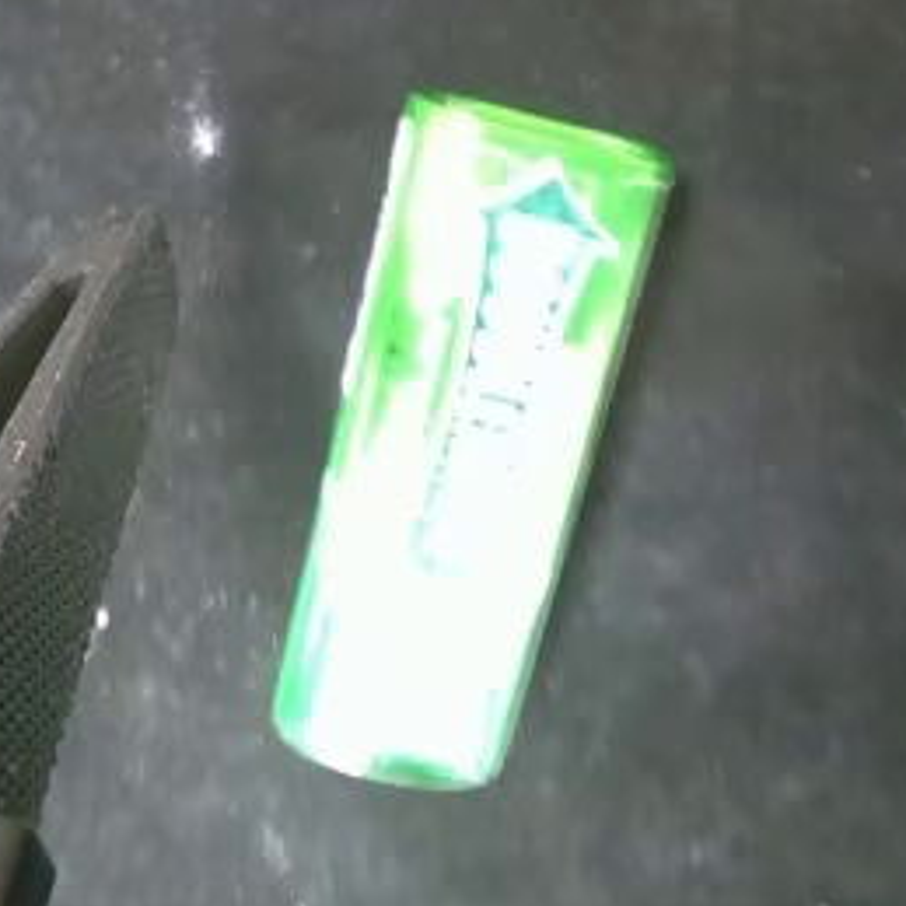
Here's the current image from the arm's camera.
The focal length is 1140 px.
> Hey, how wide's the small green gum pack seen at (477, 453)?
0.031 meters
